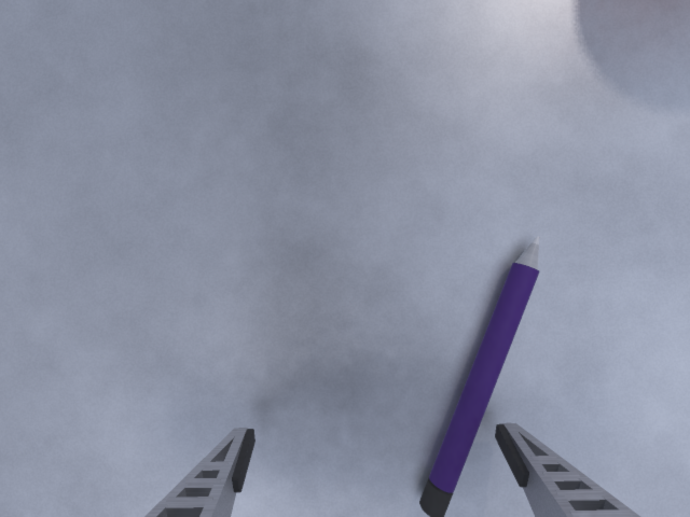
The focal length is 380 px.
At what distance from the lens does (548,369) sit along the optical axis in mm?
143

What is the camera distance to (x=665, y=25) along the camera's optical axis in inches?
5.69

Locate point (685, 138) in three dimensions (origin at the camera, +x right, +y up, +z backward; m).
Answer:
(0.130, 0.046, -0.143)

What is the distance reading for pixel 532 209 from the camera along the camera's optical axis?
0.144m

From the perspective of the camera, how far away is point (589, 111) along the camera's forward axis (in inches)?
5.68

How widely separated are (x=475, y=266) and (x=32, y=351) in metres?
0.176

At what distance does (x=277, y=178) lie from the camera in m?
0.146

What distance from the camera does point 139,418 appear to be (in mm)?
146

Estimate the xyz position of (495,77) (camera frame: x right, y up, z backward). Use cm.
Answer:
(5.8, 7.0, -14.5)

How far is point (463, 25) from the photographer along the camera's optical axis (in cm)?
14.6

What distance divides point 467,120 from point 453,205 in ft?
0.110

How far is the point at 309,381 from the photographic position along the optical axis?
0.474ft

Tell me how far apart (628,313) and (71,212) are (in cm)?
21.9

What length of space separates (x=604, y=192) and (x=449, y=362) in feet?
0.289
